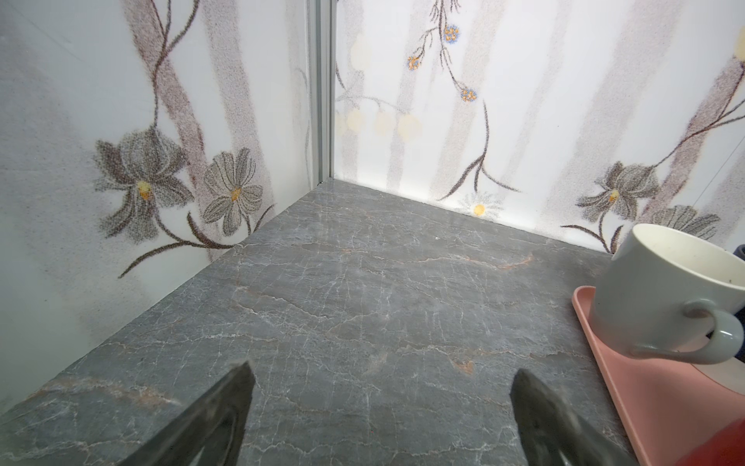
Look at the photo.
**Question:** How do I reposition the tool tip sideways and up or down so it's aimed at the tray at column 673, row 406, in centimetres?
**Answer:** Right 24.2 cm and down 12.9 cm.

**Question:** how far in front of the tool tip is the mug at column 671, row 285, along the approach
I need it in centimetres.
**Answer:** 9.4 cm.

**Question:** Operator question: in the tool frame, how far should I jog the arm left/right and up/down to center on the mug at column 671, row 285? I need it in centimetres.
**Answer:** Right 22.1 cm and down 3.5 cm.

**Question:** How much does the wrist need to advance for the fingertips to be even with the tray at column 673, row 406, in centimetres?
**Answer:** 6.5 cm.

